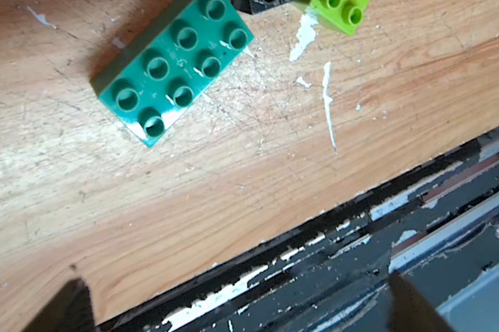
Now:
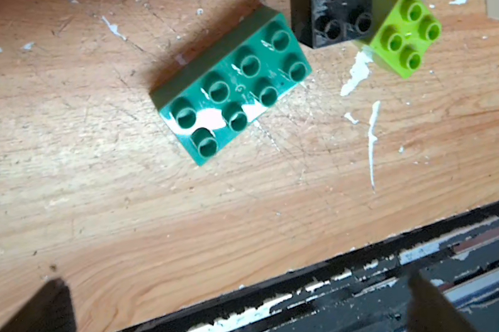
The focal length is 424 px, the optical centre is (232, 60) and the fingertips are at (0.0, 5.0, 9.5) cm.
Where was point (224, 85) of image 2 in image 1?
[163, 61]
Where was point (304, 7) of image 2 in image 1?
out of view
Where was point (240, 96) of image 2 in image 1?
[182, 71]
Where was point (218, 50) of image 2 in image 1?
[155, 28]
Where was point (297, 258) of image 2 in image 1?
[267, 229]
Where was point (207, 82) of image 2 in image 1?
[145, 60]
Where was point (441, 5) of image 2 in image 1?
out of view
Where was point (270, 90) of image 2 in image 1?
[212, 62]
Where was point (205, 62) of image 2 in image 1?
[142, 42]
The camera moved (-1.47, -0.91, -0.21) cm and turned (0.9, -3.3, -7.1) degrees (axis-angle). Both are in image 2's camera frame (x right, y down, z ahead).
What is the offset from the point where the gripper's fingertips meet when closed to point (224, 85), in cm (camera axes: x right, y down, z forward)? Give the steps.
Match in image 1: (163, 61)
Lens distortion: small
With the camera's turn undone = (163, 61) rotated by (-0.9, 3.3, 7.1) degrees = (188, 61)
Disparity in x = 188 − 224 = -36 px
Pixels from centre = 188 − 232 = -44 px
Depth = (focal length × move right − pixels from centre × move ahead) ÷ disparity = (424 × (-1.47) − (-44) × (-0.21)) ÷ (-36) = (-623.28 − 9.24) ÷ (-36) = -632.52 ÷ (-36) = 17.6 cm
Right of the camera = (x − centre x) × depth ÷ focal length = (224 − 232) × 17.6 ÷ 424 = -0.3 cm
Down from the camera = (y − centre y) × depth ÷ focal length = (85 − 60) × 17.6 ÷ 424 = 1.0 cm
From the fingertips = (right, down, depth) − fingertips = (-0.3, 1.0, 17.6) − (0.0, 5.0, 9.5) = (-0.3, -4.0, 8.1) cm
Is that point where the fingertips would close? no
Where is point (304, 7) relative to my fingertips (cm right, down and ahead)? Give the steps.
Match in image 1: out of view, so can't triangulate
Depth ≈ 18.8 cm
Right of the camera ≈ 3.2 cm
Down from the camera ≈ -2.2 cm
From the fingertips = (right, down, depth) − fingertips = (3.2, -2.2, 18.8) − (0.0, 5.0, 9.5) = (3.2, -7.2, 9.3) cm
Is that point where the fingertips would close? no
